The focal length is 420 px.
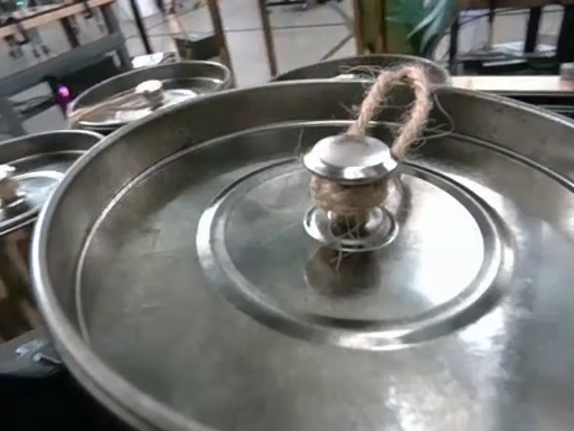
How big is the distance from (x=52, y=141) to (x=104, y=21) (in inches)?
148.62

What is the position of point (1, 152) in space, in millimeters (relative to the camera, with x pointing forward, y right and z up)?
(165, -112, 25)

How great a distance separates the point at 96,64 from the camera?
2.929 meters

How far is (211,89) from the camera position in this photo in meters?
0.200

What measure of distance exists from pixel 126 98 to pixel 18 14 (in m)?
3.399

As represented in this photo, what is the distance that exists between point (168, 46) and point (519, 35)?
3121 mm

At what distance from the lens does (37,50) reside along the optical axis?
3.187 metres

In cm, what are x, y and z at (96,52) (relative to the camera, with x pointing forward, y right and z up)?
(302.4, -136.3, 116.9)

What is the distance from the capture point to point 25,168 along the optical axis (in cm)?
16.0

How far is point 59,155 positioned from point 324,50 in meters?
3.659

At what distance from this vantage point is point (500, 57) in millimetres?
2393

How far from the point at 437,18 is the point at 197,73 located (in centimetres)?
32.7

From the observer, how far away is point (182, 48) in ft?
13.066

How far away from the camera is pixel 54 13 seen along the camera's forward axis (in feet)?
9.561

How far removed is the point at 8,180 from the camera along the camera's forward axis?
5.45 inches

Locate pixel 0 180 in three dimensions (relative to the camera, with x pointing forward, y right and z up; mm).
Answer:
(136, -93, 11)

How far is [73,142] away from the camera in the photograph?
0.539 feet
